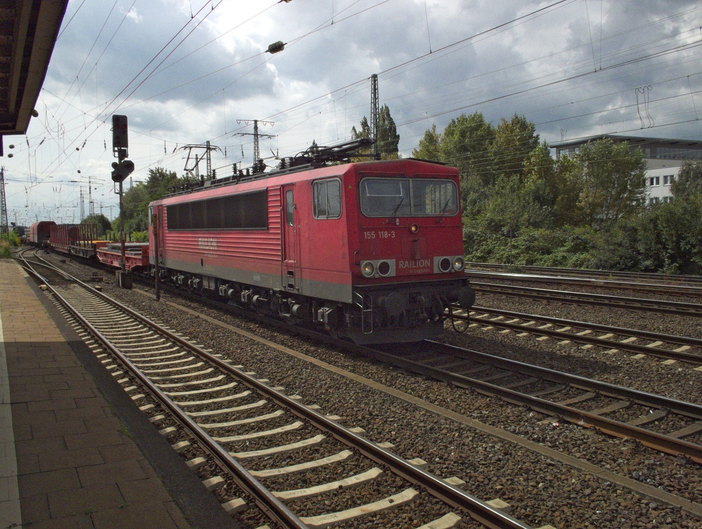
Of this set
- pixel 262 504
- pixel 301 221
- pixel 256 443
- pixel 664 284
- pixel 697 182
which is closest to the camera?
pixel 262 504

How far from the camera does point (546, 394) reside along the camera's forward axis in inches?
258

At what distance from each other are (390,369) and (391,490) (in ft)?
12.0

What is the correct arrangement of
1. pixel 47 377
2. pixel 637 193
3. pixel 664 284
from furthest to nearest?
pixel 637 193
pixel 664 284
pixel 47 377

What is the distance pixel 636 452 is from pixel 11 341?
10331 millimetres

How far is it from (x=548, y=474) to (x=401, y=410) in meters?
1.99

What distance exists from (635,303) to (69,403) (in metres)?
12.0

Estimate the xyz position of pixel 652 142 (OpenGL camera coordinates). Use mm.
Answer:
(40246, 16239, -69938)

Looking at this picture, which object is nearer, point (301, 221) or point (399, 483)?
point (399, 483)

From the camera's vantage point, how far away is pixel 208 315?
43.3 feet

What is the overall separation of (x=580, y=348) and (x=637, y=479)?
4.60 m

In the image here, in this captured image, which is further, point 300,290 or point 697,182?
point 697,182

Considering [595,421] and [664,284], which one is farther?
[664,284]

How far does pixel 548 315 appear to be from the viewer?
11.7m

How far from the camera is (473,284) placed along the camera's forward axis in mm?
16375

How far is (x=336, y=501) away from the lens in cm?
418

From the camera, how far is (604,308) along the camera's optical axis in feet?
40.5

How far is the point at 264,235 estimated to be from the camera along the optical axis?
1079cm

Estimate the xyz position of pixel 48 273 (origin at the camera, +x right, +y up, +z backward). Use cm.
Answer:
(-1502, -46, -2600)

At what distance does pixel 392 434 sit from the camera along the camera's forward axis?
18.1 ft

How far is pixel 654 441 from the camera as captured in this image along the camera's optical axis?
5059 millimetres

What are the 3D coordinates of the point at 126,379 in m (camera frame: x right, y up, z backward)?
(-3.32, -1.71, -7.76)

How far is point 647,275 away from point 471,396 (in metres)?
15.9
